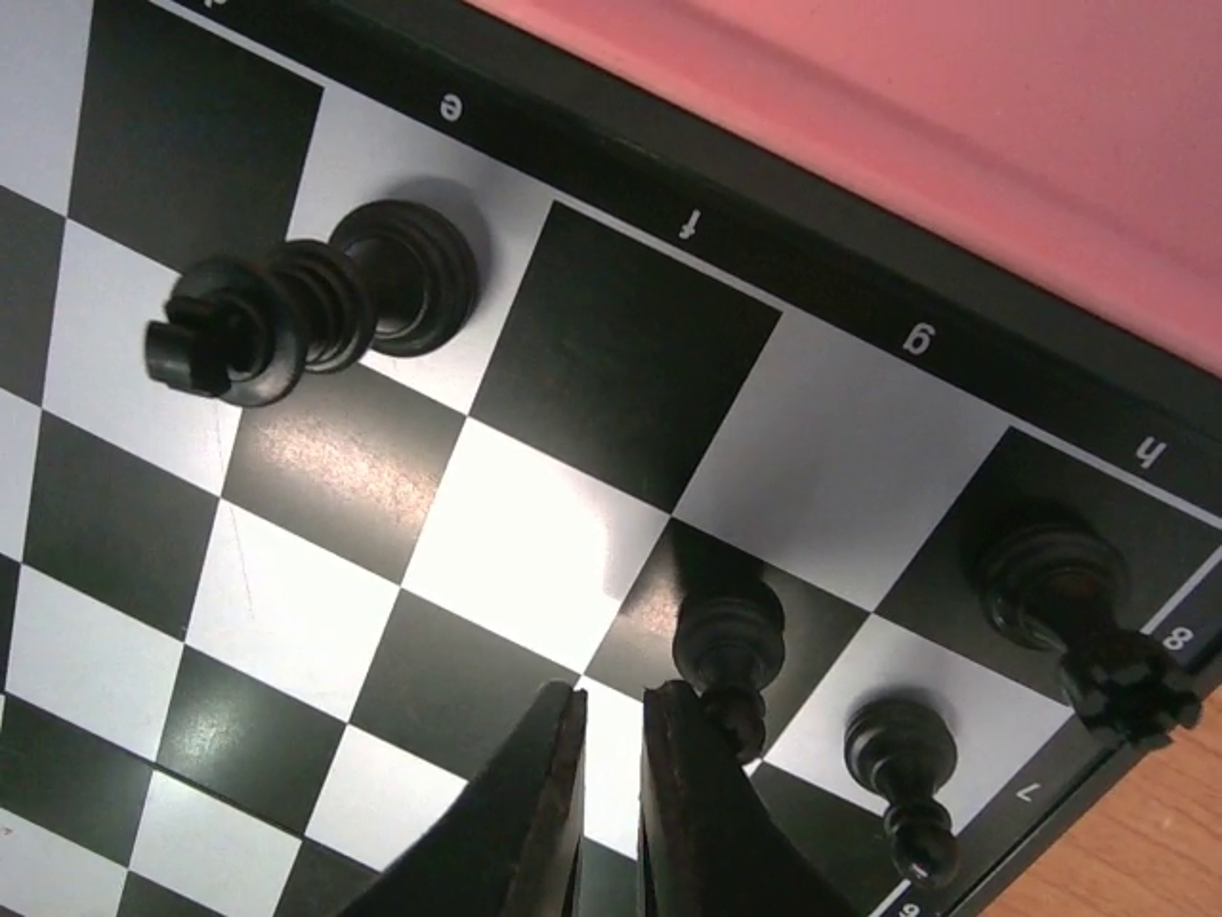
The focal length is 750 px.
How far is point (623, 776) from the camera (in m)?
0.124
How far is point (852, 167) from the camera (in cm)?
8.7
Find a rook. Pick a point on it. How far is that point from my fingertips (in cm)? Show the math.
Where the fingertips would meet: at (620, 722), depth ≈ 9.5 cm
Rook: at (1070, 597), depth ≈ 8.7 cm
Ahead = object depth − fingertip depth = 8.7 − 9.5 = -0.8 cm
Right of the fingertips ≈ 5.3 cm
Down from the fingertips ≈ -1.7 cm
Total distance = √(ahead² + right² + down²) = √((-0.8)² + 5.3² + (-1.7)²) = 5.6 cm
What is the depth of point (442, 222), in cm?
9.2
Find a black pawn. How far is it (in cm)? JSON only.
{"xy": [732, 650], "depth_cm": 10.1}
